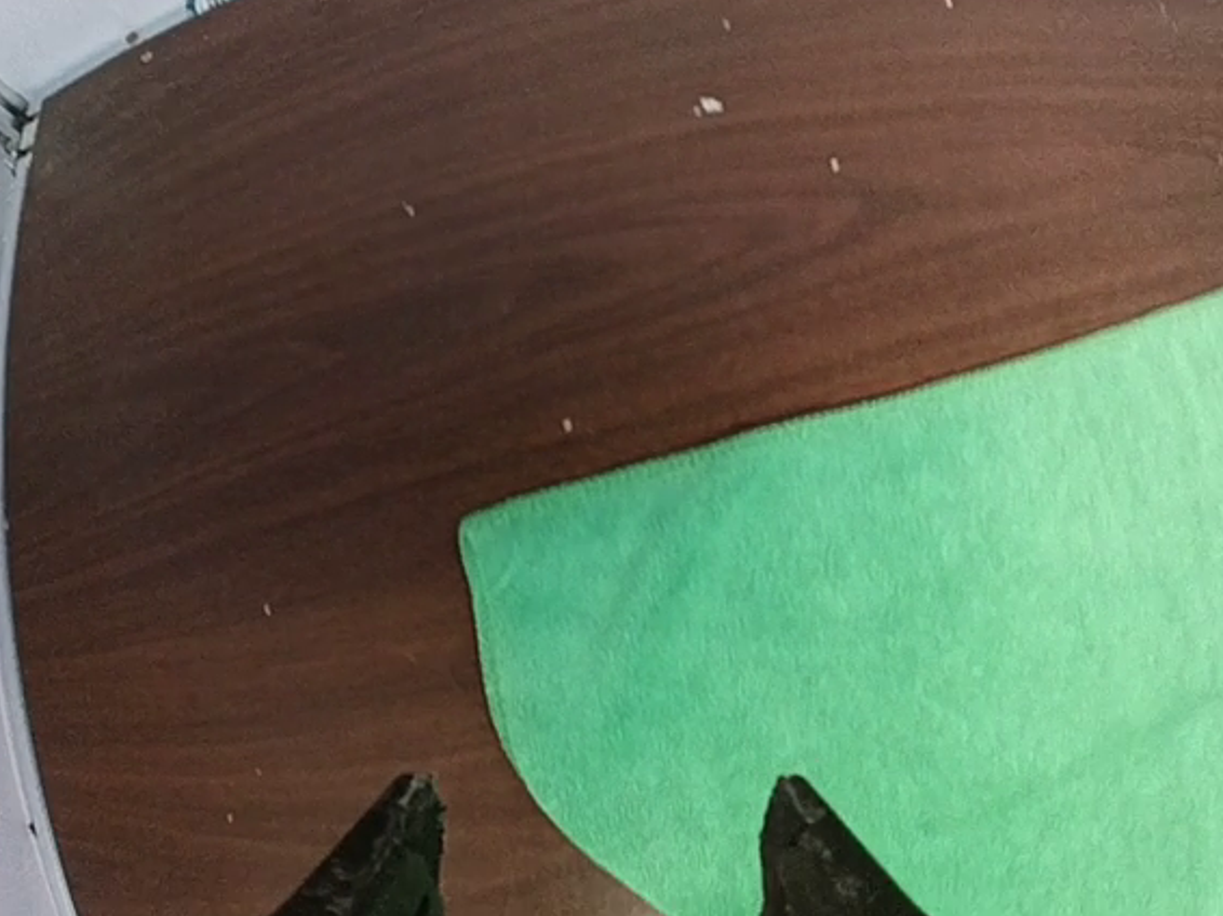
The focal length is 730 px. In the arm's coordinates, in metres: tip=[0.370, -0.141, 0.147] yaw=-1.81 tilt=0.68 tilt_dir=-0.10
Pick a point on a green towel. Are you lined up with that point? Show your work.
Green towel: at (964, 601)
Where the gripper would land if it went straight down: (644, 707)
Gap right in the picture ≈ 0.110 m
Gap up in the picture ≈ 0.030 m
Picture right, in the arm's axes = (cos(yaw), sin(yaw)) = (cos(-1.81), sin(-1.81)) = (-0.237, -0.972)
Picture up, in the arm's axes = (-sin(yaw), cos(yaw)) = (0.972, -0.237)
Move = gap right × picture right + gap up × picture up = 0.110 × (-0.237, -0.972) + 0.030 × (0.972, -0.237) = (0.003, -0.114) m
New position = tip + move = (0.370, -0.141) + (0.003, -0.114) = (0.373, -0.255) m
Distance to move = √(0.003² + (-0.114)²) = 0.114 m
Lined up (within 0.02 m)? 0.114 ≥ 0.02, so no
